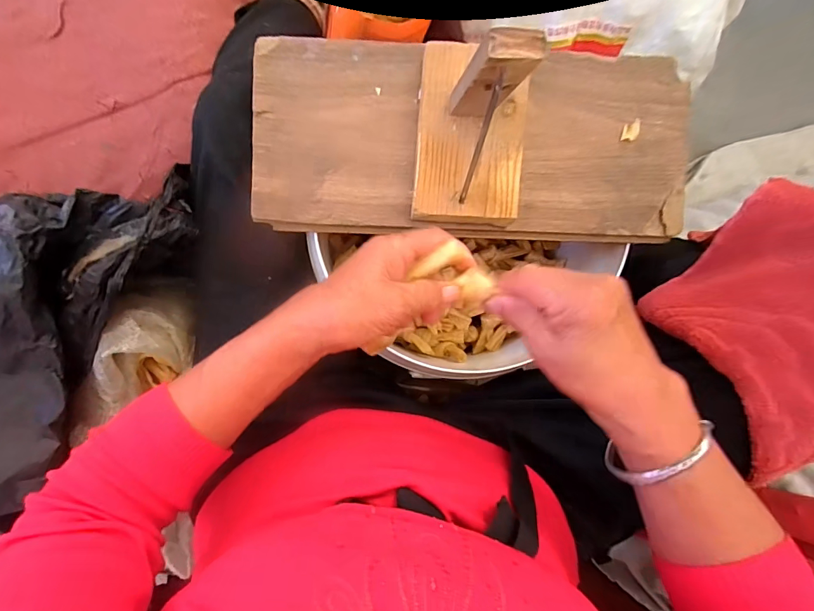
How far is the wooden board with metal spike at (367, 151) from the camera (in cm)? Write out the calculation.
Endpoints: (252, 134), (688, 148)
Physical size ≈ 32.6 cm
Apparent size = √((688 - 252)² + (148 - 134)²) = 436 px
Focal length ≈ 400 px
Distance from the camera = focal length × physical size / apparent size = 400 × 32.6 / 436 = 29.9 cm
